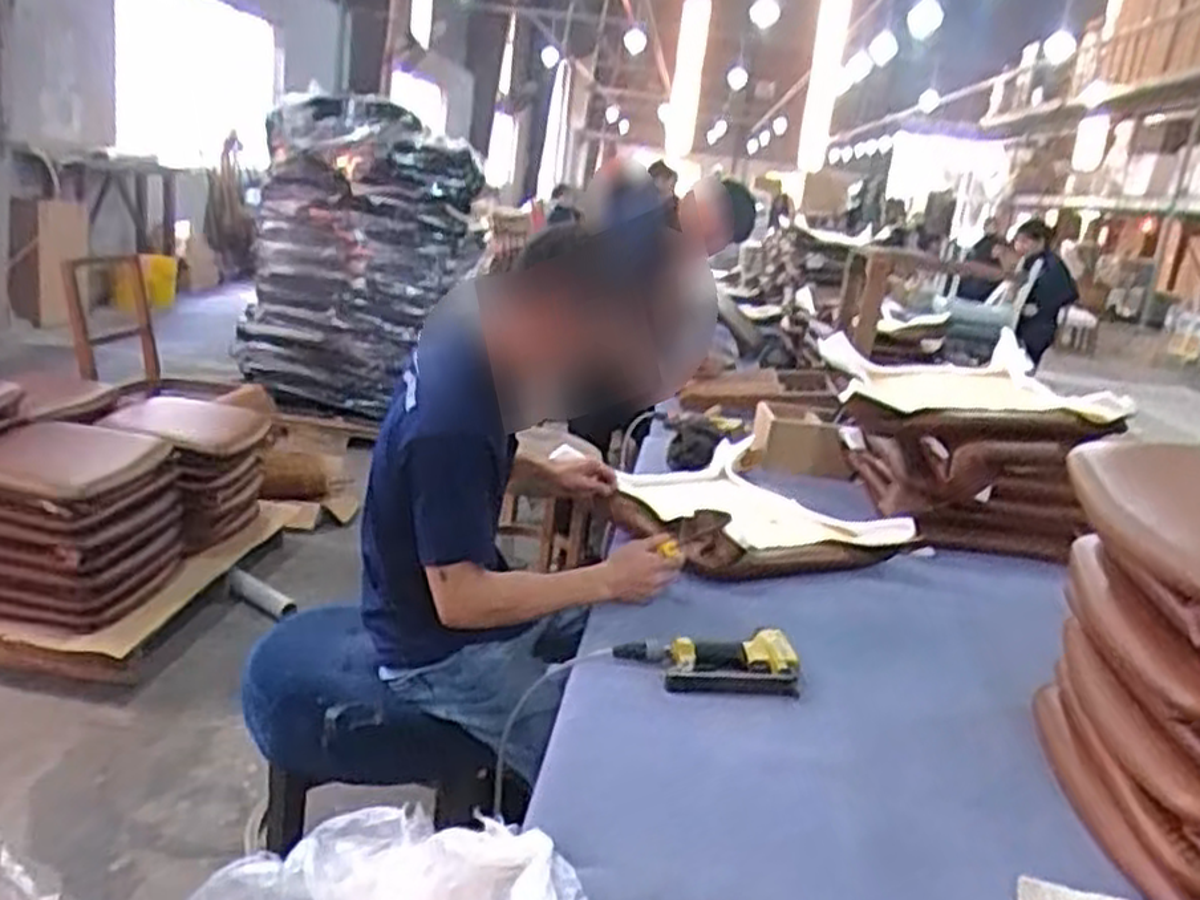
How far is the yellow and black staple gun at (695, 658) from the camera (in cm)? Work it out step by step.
Edges: (612, 656), (799, 661)
Real span ≈ 25.4 cm
Span in the image = √((799 - 612)² + (661 - 656)²) = 187 px
Focal length ≈ 970 px
Distance = focal length × real span / span in the image = 970 × 25.4 / 187 = 131.8 cm
